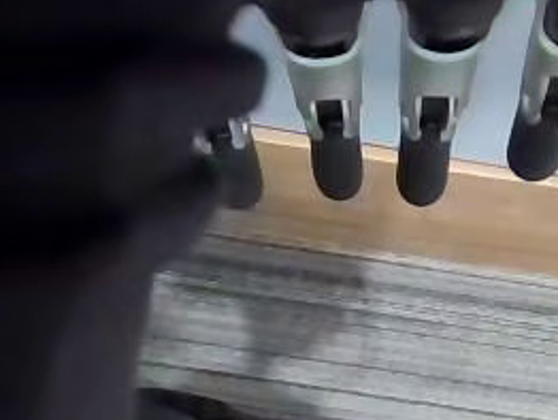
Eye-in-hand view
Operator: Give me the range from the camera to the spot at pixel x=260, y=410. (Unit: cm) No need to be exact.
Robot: 60 centimetres
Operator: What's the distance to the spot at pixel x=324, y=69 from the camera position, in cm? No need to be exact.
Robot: 13 centimetres
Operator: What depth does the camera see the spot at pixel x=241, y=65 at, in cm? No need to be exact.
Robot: 7 centimetres
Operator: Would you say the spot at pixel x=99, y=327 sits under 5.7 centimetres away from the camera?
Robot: no
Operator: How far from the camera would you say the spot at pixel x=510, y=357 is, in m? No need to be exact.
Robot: 0.61 metres
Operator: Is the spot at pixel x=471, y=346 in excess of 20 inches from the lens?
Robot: yes
